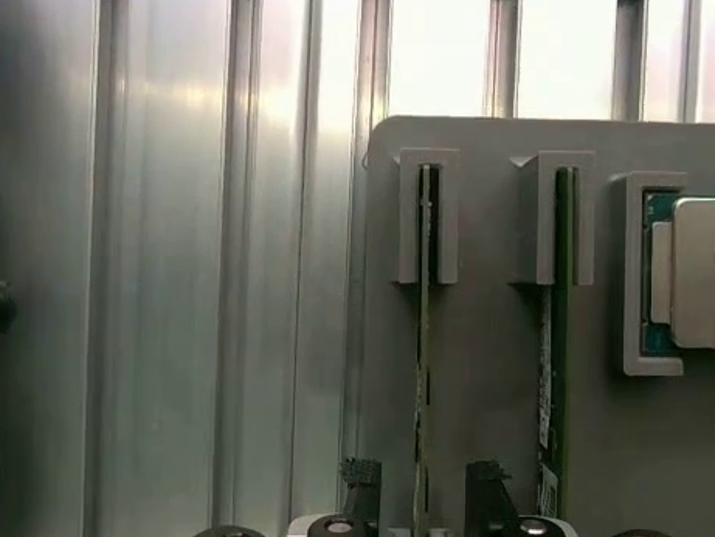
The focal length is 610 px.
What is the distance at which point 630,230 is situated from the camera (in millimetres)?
169

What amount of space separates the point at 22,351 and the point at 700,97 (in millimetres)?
225

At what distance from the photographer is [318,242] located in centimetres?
19.1

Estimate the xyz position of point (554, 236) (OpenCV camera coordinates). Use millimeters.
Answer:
(52, -8, 159)

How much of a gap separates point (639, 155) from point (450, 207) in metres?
0.066

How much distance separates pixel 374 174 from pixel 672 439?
4.77 inches

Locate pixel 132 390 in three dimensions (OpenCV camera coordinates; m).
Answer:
(-0.069, 0.038, 0.192)

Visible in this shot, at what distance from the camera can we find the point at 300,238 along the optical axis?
19.2 cm

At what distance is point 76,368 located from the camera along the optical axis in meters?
0.192

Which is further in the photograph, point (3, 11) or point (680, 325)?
point (3, 11)

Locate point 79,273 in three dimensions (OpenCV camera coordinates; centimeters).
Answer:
(-8.5, 0.2, 19.2)

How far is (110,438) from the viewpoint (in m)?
0.193

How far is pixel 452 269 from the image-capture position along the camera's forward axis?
6.27 inches

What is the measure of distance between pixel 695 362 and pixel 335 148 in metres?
0.128

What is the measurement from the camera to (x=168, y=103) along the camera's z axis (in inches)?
7.59

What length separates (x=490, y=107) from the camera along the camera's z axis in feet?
0.624

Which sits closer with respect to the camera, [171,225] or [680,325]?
[680,325]

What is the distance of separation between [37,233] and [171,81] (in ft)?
0.203

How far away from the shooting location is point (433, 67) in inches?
7.43

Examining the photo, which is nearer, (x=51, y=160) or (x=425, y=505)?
(x=425, y=505)

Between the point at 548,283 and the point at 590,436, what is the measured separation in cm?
5.5
